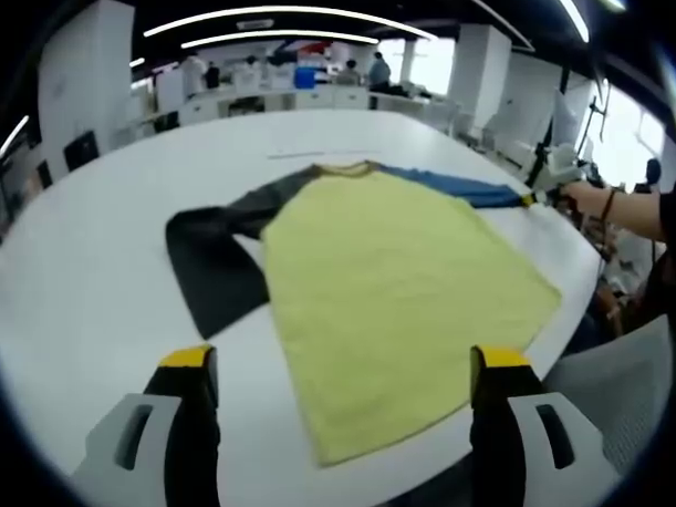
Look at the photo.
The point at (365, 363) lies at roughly 179 mm from the camera.
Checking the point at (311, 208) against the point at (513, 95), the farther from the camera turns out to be the point at (513, 95).
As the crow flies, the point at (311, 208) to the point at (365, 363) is 230 mm.
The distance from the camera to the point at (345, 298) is 227 mm.
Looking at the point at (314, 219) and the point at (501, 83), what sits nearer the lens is the point at (314, 219).
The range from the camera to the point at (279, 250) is 269 mm.
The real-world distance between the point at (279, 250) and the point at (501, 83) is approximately 4645 mm.
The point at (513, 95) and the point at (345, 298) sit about 4705 mm from each other.
